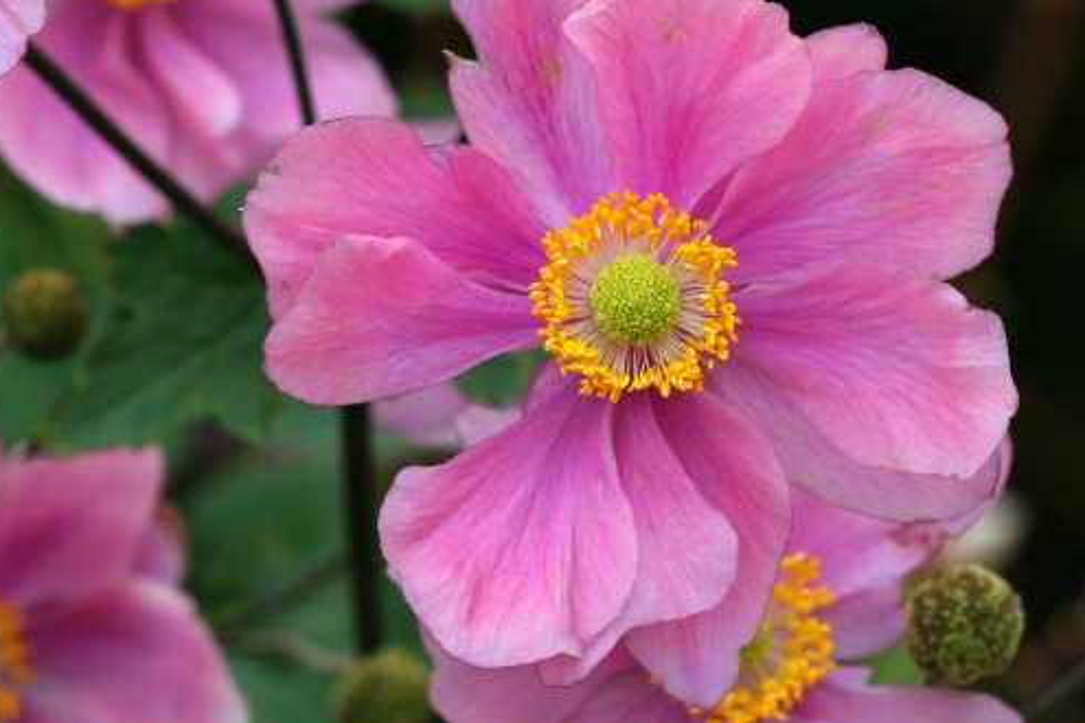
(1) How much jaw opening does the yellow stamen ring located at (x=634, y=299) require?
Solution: 0.8 inches
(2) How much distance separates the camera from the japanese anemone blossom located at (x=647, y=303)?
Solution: 12.4 inches
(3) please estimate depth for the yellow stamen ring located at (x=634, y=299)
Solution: 12.4 inches
